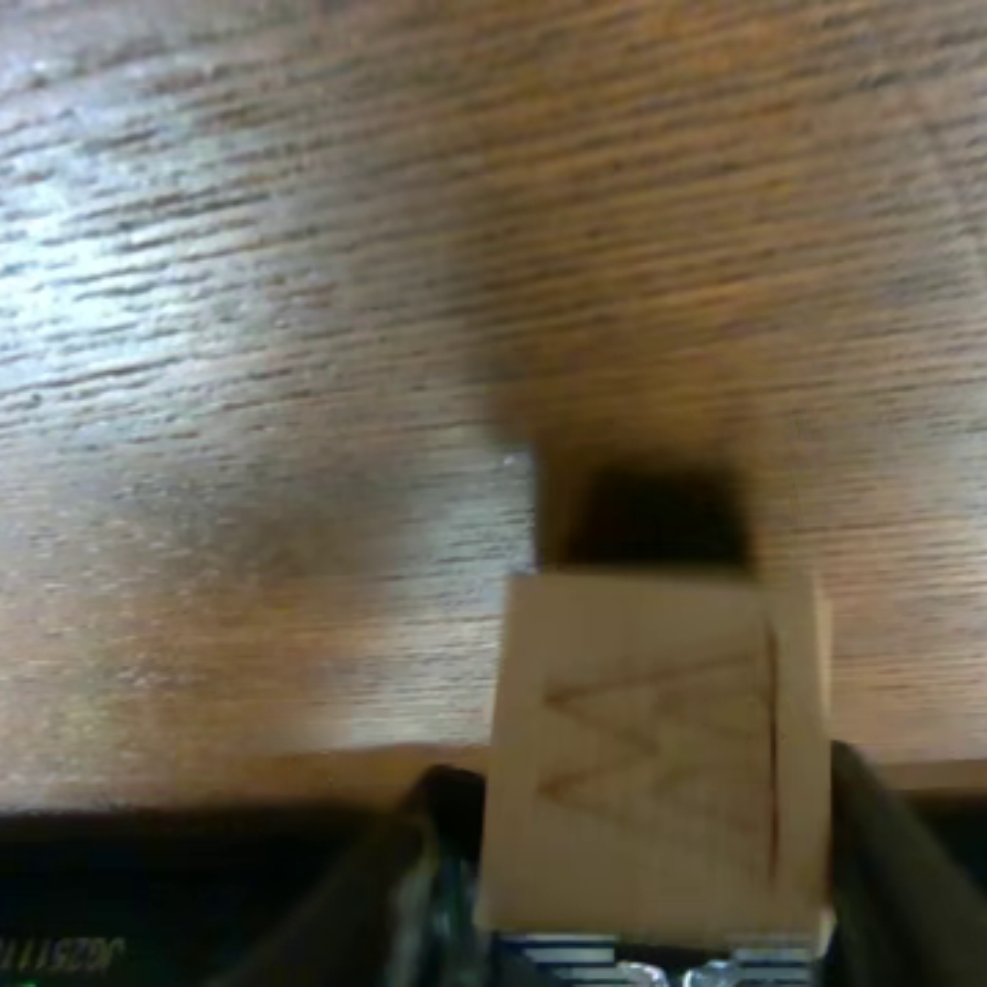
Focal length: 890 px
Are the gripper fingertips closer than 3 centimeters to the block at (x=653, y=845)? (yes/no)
yes

